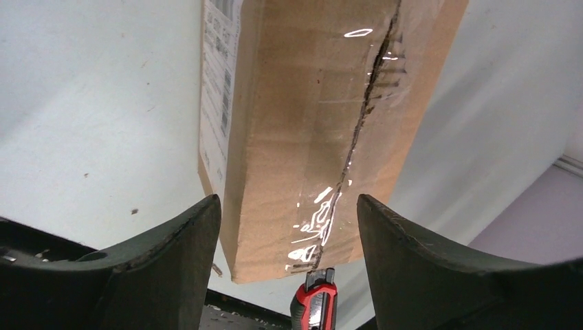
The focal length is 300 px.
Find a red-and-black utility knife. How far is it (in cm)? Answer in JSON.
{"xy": [314, 302], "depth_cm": 20.6}
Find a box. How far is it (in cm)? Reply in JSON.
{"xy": [322, 67], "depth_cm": 11.6}
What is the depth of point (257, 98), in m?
0.11
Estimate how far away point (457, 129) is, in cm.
43.0
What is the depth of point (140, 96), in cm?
20.0
